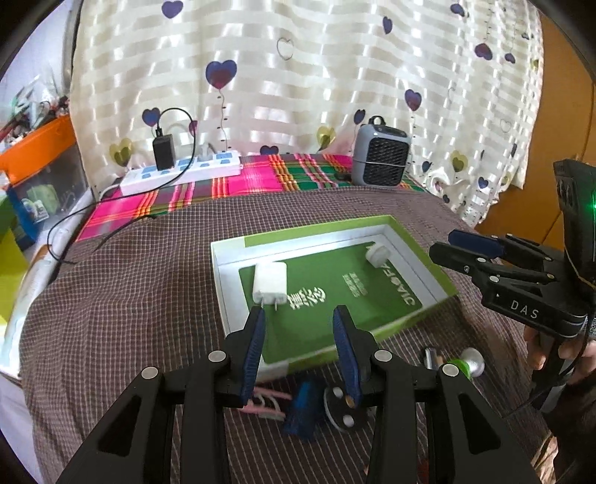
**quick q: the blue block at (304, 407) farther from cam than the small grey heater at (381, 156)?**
No.

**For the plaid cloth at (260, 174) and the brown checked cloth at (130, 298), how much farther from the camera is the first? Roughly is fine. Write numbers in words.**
Twenty-three centimetres.

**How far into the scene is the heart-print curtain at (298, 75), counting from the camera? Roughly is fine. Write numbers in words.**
Thirty-eight centimetres.

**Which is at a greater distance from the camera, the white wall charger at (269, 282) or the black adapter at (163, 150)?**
The black adapter.

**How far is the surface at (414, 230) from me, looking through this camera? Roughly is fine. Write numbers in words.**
Thirty-five centimetres.

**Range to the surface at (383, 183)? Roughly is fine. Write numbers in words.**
Forty-two centimetres.

